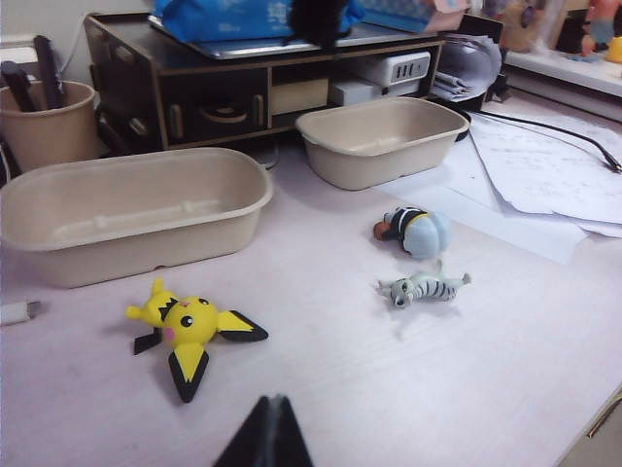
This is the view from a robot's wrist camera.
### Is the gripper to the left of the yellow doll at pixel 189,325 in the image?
Nope

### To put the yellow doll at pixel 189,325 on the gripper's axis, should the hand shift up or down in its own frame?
Down

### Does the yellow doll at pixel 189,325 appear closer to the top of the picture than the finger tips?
Yep

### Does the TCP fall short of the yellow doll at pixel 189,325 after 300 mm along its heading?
Nope

